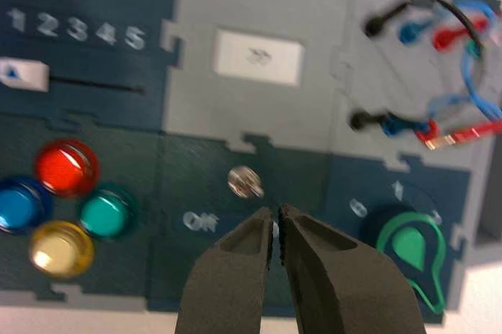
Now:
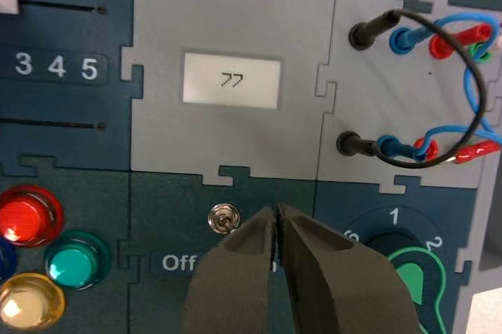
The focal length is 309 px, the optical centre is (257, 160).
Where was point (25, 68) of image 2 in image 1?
[78, 33]
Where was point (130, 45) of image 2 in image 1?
[171, 19]
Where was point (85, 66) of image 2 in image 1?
[132, 36]
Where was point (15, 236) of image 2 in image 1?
[53, 186]
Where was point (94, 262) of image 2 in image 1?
[123, 216]
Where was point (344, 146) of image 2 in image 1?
[354, 124]
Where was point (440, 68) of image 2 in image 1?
[440, 58]
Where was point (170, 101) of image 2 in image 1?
[203, 72]
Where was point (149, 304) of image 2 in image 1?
[169, 260]
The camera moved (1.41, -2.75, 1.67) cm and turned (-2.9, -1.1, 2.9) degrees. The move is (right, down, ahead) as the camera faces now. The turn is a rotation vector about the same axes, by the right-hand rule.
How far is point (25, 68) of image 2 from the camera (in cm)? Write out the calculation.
In image 1: (78, 33)
Lens distortion: small
Corrected for the turn = (78, 33) rotated by (2.9, 1.1, -2.9) degrees = (75, 25)
Disparity in x = 75 - 25 = 50 px
Pixels from centre = 75 - 257 = -182 px
Depth = (focal length * move right - pixels from centre * move ahead) / disparity = (309 * 1.41 - (-182) * 1.67) / 50 = (435.69 - (-303.94)) / 50 = 739.63 / 50 = 14.8 cm
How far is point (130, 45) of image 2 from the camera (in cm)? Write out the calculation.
In image 1: (171, 19)
Lens distortion: small
Corrected for the turn = (171, 19) rotated by (2.9, 1.1, -2.9) degrees = (168, 5)
Disparity in y = 5 - 45 = -40 px
Pixels from centre = 5 - 160 = -155 px
Depth = (focal length * move down - pixels from centre * move ahead) / disparity = (309 * (-2.75) - (-155) * 1.67) / (-40) = (-849.75 - (-258.85)) / (-40) = -590.9 / (-40) = 14.8 cm
